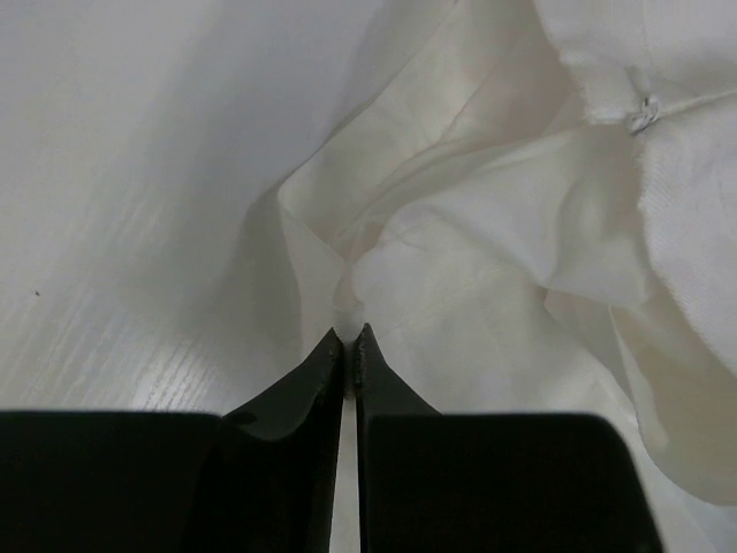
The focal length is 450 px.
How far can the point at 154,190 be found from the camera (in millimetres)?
169

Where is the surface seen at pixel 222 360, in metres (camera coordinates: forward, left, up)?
(0.183, 0.059, -0.032)

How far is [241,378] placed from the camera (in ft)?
0.611

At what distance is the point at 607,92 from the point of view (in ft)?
0.396

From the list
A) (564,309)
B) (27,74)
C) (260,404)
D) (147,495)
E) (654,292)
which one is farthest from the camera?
(564,309)

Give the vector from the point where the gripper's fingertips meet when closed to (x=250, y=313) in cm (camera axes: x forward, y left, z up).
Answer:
(3.5, 4.2, 0.3)

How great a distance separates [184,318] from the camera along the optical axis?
0.178 m

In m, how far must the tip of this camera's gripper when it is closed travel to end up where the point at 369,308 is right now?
0.044

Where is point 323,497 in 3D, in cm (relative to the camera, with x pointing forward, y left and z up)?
(8.7, 0.9, -4.2)

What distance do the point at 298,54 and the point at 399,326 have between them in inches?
4.64

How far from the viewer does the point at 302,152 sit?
7.15 inches

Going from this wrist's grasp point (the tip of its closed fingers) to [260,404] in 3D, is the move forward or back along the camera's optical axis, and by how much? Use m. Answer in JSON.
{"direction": "back", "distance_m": 0.066}

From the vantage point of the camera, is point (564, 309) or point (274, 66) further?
point (564, 309)

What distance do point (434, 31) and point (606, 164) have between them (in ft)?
0.335

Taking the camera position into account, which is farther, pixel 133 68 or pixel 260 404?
pixel 133 68

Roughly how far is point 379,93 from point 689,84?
107mm

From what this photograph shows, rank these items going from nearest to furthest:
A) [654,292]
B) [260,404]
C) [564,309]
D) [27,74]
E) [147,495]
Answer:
[147,495], [260,404], [654,292], [27,74], [564,309]

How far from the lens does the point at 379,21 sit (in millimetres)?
183

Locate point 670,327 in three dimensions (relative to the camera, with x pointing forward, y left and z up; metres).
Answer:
(0.134, -0.090, -0.014)

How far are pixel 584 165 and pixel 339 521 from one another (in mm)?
179

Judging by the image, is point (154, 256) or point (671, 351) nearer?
point (671, 351)

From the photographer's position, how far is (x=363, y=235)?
0.187 m

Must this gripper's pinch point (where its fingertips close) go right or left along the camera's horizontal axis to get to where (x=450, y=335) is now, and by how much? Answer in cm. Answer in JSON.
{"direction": "right", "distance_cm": 4.3}

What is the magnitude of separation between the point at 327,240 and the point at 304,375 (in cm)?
9.4

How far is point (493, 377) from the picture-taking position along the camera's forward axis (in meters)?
0.214

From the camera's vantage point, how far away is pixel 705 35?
136 mm

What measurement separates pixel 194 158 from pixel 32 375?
0.100 m
